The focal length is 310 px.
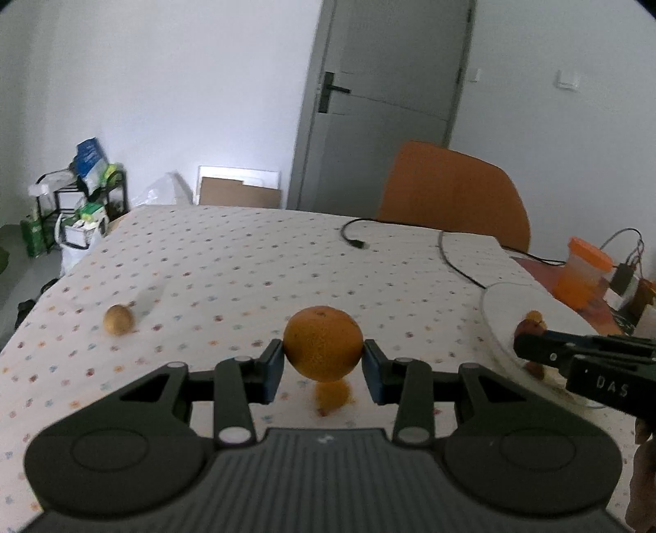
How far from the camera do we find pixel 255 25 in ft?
3.79

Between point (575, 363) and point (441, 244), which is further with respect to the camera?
point (441, 244)

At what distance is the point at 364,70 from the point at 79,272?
1.61 metres

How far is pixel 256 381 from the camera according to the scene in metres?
0.10

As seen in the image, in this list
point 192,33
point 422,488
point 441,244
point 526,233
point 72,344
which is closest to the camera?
point 422,488

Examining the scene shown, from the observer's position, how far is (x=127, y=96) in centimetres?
121.4

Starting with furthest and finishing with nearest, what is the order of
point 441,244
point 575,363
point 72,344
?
point 441,244 > point 72,344 > point 575,363

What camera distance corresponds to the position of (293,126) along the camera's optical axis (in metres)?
1.49

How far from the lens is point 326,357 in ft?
0.45

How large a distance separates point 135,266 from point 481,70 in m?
1.79

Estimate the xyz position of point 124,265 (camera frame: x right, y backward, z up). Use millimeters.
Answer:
(-230, -293, 10)

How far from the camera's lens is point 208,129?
1417mm

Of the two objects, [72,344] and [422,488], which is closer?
[422,488]

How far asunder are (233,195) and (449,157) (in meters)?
1.17

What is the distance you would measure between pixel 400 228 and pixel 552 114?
0.97 m

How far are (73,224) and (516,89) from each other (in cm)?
224.3

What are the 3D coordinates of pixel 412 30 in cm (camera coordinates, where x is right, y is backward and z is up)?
(47.3, -123.7, 134.6)

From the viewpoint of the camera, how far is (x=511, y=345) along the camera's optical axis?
0.910ft

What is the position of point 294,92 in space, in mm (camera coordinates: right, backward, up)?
(-169, -1389, 953)

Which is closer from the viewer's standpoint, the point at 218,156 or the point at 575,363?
the point at 575,363

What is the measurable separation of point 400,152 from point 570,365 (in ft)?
2.16

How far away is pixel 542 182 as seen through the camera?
939 mm

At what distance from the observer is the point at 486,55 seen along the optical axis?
1.16 m
